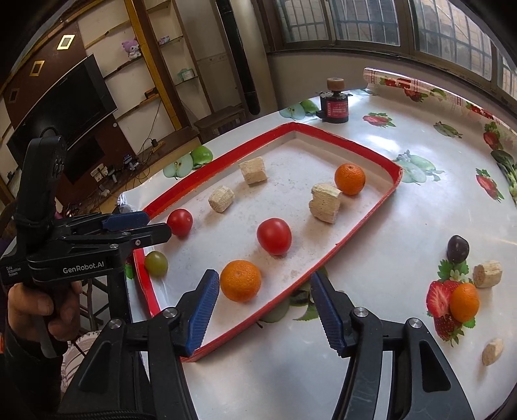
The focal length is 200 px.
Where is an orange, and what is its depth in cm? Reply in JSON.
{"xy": [241, 279], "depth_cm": 14.9}
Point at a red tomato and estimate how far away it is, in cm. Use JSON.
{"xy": [273, 232], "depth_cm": 17.4}
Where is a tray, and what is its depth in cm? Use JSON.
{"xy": [300, 155], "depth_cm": 28.5}
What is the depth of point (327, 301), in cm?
8.6
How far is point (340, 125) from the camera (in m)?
0.338
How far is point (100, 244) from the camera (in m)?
0.101
